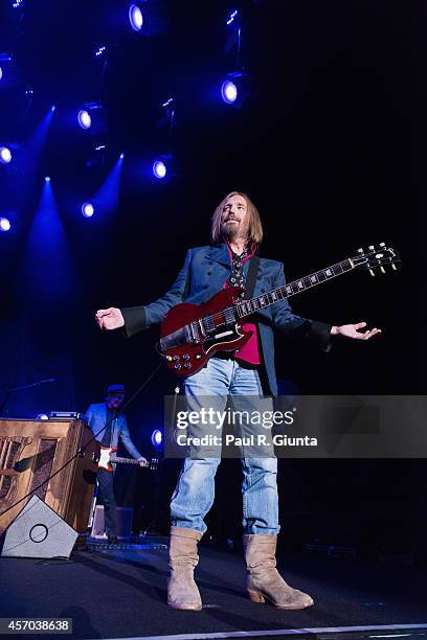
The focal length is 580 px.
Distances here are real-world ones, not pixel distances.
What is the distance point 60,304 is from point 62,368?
124 cm

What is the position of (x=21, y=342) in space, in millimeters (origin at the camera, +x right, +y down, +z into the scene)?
(-3595, 421, 10828)

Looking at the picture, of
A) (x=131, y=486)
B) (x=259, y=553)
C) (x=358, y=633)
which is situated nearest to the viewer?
(x=358, y=633)

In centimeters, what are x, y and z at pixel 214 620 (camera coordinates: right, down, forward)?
(0, 116, 222)

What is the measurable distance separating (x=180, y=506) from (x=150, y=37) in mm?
5561

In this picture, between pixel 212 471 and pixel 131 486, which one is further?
pixel 131 486

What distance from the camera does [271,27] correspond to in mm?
6340

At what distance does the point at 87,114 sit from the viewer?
27.6 ft

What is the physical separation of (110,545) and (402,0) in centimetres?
638

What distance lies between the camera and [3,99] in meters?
8.54

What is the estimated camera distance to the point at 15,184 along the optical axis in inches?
395

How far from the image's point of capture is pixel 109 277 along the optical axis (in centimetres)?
1084

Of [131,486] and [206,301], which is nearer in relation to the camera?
[206,301]

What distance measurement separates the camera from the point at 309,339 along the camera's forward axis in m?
2.88

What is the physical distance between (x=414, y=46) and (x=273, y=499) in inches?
197

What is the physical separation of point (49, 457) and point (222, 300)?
3.17 meters

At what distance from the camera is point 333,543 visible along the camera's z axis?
7.07m

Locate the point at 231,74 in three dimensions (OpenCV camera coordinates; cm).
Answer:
(21, -284, 668)

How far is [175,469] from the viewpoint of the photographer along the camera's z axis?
33.1 feet

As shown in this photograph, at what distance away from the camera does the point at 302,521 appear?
768cm

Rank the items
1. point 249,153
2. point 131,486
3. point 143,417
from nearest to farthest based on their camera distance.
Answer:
point 249,153, point 131,486, point 143,417

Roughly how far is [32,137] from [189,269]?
285 inches
